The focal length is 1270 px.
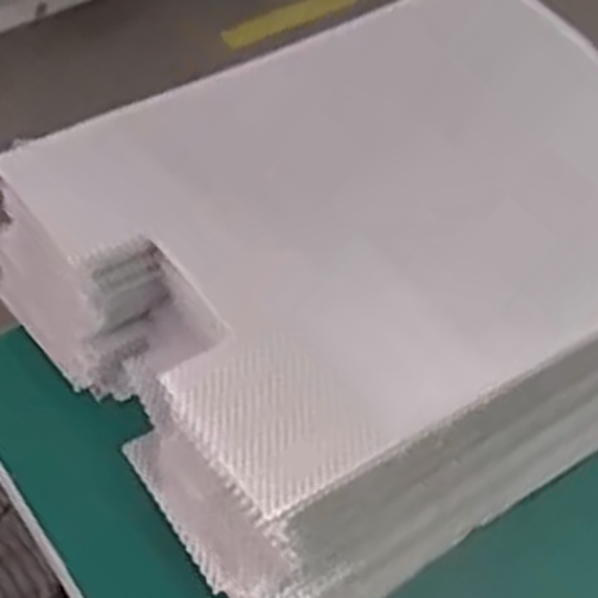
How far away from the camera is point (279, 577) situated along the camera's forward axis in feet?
1.80

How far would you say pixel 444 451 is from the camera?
570mm

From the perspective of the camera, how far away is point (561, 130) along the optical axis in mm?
697

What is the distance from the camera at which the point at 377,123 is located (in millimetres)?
678

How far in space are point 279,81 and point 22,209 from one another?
15.0cm

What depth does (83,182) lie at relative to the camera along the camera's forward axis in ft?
2.04

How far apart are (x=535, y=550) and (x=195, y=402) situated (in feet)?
0.72

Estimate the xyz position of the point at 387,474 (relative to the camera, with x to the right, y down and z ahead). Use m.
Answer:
(0.038, 0.076, 0.550)

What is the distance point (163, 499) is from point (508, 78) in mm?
299

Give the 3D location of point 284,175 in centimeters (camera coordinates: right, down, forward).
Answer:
(-0.8, -6.5, 66.1)

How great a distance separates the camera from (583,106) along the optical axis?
0.70 metres

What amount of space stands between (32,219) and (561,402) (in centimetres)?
27.8

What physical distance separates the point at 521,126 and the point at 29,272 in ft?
0.91

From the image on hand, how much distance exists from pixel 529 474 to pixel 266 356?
0.15 meters

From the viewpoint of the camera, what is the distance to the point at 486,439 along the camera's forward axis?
0.59 m

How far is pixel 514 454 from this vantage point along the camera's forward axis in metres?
0.61

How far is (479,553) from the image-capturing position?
26.18 inches

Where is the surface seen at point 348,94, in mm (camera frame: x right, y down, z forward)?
(26, -109, 675)
